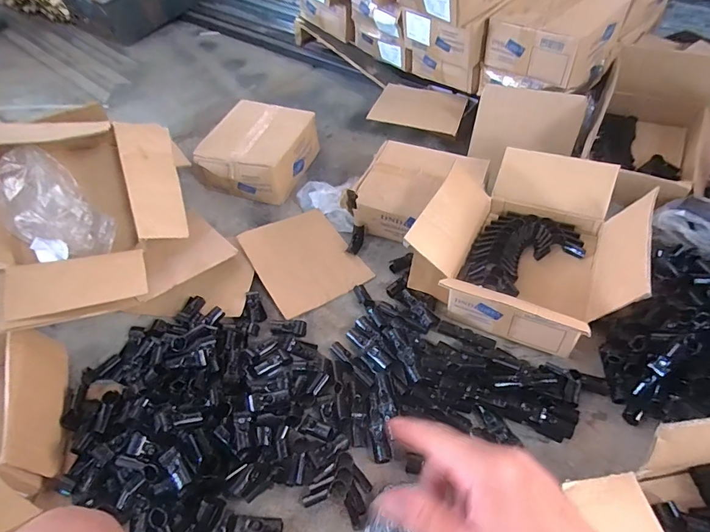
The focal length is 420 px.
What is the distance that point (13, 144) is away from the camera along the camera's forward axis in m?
0.931

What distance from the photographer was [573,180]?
103.6cm

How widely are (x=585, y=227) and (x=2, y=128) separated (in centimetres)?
136.6

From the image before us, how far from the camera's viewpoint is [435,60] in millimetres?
1465

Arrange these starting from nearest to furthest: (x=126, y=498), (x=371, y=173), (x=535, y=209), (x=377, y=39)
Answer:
(x=126, y=498) → (x=535, y=209) → (x=371, y=173) → (x=377, y=39)

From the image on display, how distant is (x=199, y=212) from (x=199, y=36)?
152.0 cm

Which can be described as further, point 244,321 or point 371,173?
point 371,173

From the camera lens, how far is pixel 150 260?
1008mm

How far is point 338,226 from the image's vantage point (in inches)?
47.42

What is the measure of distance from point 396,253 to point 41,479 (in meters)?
0.893

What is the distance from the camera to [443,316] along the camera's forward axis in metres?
1.000

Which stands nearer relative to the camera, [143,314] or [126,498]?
[126,498]

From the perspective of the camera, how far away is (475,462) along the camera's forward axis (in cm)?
25.6

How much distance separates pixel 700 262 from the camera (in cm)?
95.1

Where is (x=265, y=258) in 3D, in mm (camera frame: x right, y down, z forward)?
(-232, -18, 1089)

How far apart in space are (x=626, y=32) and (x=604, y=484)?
57.03 inches

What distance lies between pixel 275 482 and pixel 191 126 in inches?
52.74

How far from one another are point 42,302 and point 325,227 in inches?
26.50

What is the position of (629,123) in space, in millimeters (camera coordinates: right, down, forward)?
(912, -474, 1398)

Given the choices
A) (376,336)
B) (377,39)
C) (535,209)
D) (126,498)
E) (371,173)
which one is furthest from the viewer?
(377,39)

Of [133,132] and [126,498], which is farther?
[133,132]

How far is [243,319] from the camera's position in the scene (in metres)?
0.987

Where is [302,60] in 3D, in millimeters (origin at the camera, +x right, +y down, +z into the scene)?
(-250, -973, 1991)
